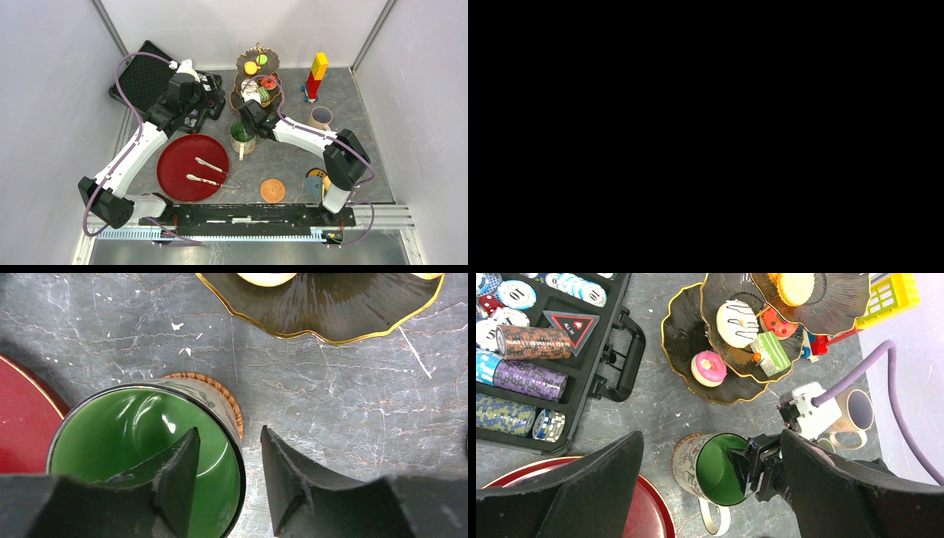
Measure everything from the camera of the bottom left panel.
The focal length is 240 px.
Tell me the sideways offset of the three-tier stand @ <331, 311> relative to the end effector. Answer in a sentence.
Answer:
Seen from the wrist camera, the three-tier stand @ <331, 311> is offset from the fingertips by 82 millimetres right.
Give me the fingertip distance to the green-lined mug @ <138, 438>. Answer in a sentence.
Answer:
The green-lined mug @ <138, 438> lies roughly 81 millimetres from the fingertips.
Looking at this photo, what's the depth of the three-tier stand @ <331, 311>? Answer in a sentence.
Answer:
From the look of it, the three-tier stand @ <331, 311> is 195 millimetres from the camera.
